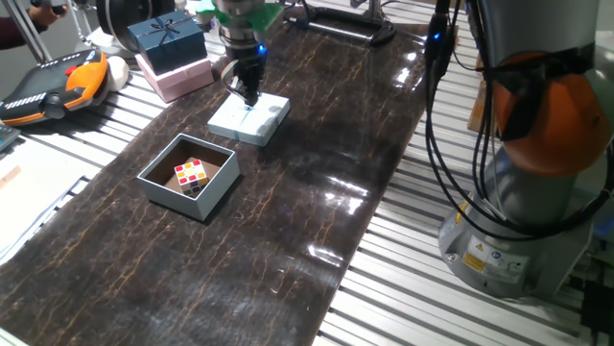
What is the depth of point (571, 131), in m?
0.475
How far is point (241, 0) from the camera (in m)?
0.728
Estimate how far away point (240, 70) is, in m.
0.866
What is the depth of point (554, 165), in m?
0.494
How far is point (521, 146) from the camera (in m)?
0.504
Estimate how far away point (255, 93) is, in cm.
96.9
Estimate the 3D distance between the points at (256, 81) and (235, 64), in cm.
8.5
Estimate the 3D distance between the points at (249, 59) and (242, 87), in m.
0.067
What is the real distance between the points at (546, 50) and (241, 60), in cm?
54.4
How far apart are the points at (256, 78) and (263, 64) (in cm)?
3.4
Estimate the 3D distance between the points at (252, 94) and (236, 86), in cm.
8.3
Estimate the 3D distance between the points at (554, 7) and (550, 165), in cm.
16.8
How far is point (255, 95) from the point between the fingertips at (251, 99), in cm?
1.4
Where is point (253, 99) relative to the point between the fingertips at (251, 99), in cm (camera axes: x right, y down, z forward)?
0.6, 0.3, -1.8
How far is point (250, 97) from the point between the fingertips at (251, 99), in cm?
2.5
